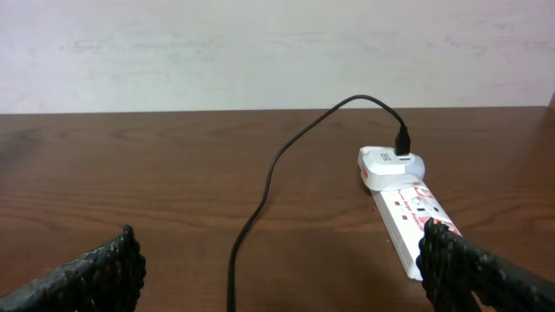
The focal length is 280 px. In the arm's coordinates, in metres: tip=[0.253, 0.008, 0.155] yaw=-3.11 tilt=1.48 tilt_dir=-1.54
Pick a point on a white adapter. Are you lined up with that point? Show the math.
White adapter: pixel (390, 165)
Going straight down, the gripper lands: below the picture
Error right in the picture: about 0.130 m
Error up in the picture: about 0.212 m
Picture right, in the arm's axes = (cos(yaw), sin(yaw)) = (cos(-3.11), sin(-3.11)) = (-1.000, -0.032)
Picture up, in the arm's axes = (-sin(yaw), cos(yaw)) = (0.032, -1.000)
Move = error right * picture right + error up * picture up = 0.130 * (-1.000, -0.032) + 0.212 * (0.032, -1.000) = (-0.123, -0.216) m
Target = tip + move = (0.253, 0.008) + (-0.123, -0.216) = (0.130, -0.208) m
Length of the move = sqrt((-0.123)^2 + (-0.216)^2) = 0.249 m
Lined up (within 0.02 m)? 0.249 >= 0.02, so no
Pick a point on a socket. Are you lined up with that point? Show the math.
Socket: pixel (412, 208)
Going straight down, the gripper lands: below the picture
Error right in the picture: about 0.141 m
Error up in the picture: about 0.168 m
Picture right, in the arm's axes = (cos(yaw), sin(yaw)) = (cos(-3.11), sin(-3.11)) = (-1.000, -0.032)
Picture up, in the arm's axes = (-sin(yaw), cos(yaw)) = (0.032, -1.000)
Move = error right * picture right + error up * picture up = 0.141 * (-1.000, -0.032) + 0.168 * (0.032, -1.000) = (-0.136, -0.173) m
Target = tip + move = (0.253, 0.008) + (-0.136, -0.173) = (0.117, -0.165) m
Length of the move = sqrt((-0.136)^2 + (-0.173)^2) = 0.220 m
Lined up (within 0.02 m)? 0.220 >= 0.02, so no
